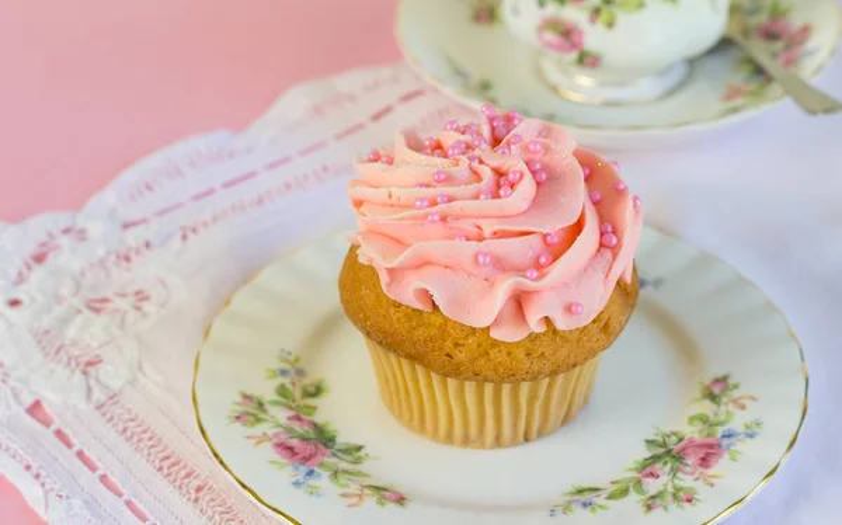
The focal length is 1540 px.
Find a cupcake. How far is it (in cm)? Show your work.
Location: (489, 275)
Edge pixels: (472, 447), (508, 113)
Span in pixels = √((508 − 472)² + (447 − 113)²) = 336 px
Actual span ≈ 8.0 cm
Distance from the camera = focal length × actual span ÷ span in pixels = 1540 × 8.0 ÷ 336 = 36.7 cm
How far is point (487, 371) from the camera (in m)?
0.368
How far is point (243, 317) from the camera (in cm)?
41.2
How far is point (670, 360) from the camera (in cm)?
40.5
